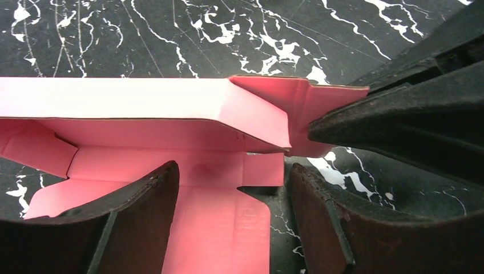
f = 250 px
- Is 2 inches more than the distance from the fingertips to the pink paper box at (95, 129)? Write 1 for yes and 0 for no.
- 0
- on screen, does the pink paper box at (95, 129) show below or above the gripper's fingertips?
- above
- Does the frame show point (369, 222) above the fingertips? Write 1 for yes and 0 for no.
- 0
